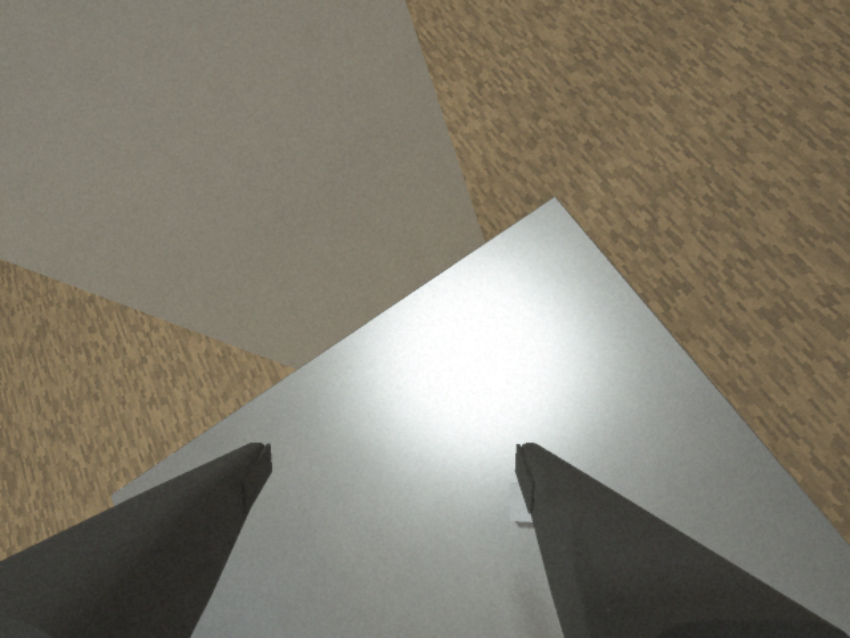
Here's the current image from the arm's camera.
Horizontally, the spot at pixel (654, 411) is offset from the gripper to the right.
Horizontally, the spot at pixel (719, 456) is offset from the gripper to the right.
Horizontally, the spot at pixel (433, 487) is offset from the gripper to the right.
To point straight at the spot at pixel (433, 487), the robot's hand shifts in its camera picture down.
